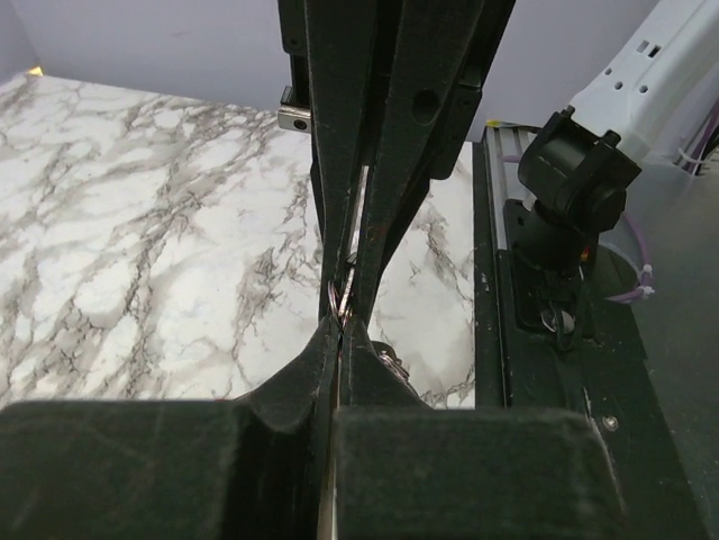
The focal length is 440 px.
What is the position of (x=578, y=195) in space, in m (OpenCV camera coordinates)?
(0.174, -0.065, 0.354)

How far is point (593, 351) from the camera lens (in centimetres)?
38.7

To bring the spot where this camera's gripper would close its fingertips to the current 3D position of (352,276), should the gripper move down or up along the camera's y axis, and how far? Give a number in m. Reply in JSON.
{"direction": "up", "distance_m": 0.018}

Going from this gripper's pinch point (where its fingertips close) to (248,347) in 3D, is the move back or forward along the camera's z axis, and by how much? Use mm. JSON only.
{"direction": "forward", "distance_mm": 214}

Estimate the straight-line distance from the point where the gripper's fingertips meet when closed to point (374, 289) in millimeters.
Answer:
18

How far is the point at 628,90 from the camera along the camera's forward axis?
335 mm

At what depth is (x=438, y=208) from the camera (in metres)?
0.521

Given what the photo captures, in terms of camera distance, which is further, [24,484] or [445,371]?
[445,371]

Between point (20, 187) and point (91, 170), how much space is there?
0.072m

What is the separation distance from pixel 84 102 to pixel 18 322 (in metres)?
0.418

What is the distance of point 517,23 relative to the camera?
22.97 inches

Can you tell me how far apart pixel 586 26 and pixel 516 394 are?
0.506 m

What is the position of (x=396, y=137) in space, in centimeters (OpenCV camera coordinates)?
(1.0, -4.1, 13.2)

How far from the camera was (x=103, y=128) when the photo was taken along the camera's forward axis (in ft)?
1.930

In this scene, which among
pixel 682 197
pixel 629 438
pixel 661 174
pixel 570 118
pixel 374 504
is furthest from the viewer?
pixel 661 174

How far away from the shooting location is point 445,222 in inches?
19.87

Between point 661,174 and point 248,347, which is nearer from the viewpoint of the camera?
point 248,347

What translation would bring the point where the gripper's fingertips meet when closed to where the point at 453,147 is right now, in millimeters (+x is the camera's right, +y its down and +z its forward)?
(43, -70, 26)

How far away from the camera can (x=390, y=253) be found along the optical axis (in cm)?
17.5

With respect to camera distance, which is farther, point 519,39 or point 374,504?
point 519,39

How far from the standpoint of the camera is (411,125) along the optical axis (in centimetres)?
13.1

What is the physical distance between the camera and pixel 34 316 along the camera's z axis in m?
0.366

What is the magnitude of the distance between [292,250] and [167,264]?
12.0 centimetres

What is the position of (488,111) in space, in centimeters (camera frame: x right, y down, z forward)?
(19.3, -25.1, 67.4)

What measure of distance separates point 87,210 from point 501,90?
1.874ft

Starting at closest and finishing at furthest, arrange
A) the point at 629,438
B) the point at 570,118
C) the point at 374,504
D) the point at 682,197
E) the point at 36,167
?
the point at 374,504 < the point at 629,438 < the point at 570,118 < the point at 36,167 < the point at 682,197

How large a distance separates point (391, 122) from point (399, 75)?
1.3 cm
